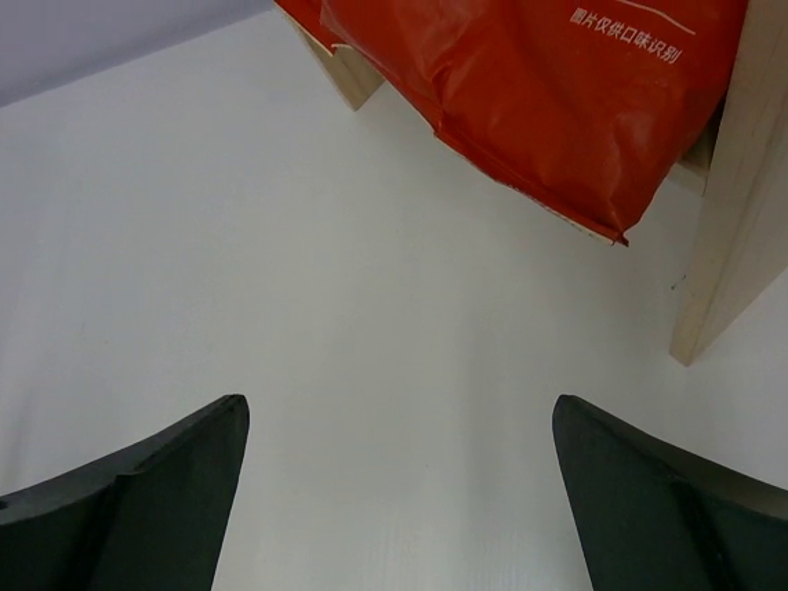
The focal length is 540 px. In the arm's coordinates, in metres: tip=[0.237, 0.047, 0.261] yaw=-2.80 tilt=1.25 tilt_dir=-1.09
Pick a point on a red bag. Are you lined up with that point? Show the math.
Red bag: at (565, 97)
Going straight down, the gripper lands at: (541, 482)
Error right in the picture ≈ 0.055 m
Error up in the picture ≈ 0.080 m
Picture right, in the arm's axes = (cos(yaw), sin(yaw)) = (cos(-2.80), sin(-2.80)) = (-0.942, -0.335)
Picture up, in the arm's axes = (-sin(yaw), cos(yaw)) = (0.335, -0.942)
Move = error right · picture right + error up · picture up = 0.055 · (-0.942, -0.335) + 0.080 · (0.335, -0.942) = (-0.025, -0.094) m
Goal = tip + move = (0.237, 0.047) + (-0.025, -0.094) = (0.212, -0.047) m
Distance to move = √((-0.025)² + (-0.094)²) = 0.097 m
Lined up (within 0.02 m)? 0.097 ≥ 0.02, so no
